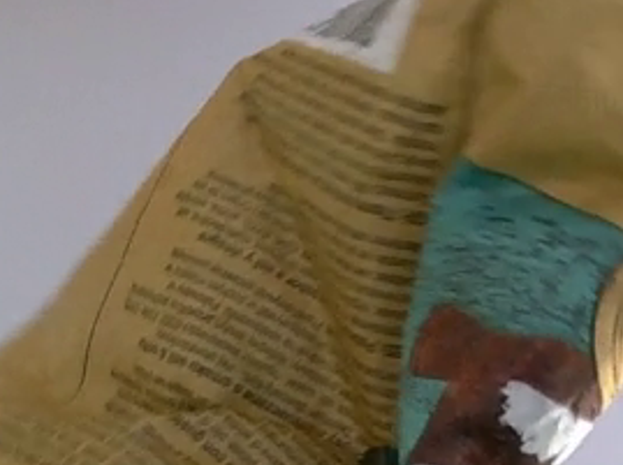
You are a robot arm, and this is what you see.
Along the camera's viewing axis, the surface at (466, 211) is 12.6 cm out.
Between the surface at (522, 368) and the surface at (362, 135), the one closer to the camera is the surface at (522, 368).
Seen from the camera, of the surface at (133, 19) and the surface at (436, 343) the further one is the surface at (133, 19).
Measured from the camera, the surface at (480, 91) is 13.2 cm away.
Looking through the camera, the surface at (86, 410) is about 14.8 cm away.
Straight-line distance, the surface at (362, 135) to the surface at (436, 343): 3.8 cm.
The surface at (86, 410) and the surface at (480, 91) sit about 7.9 cm from each other.
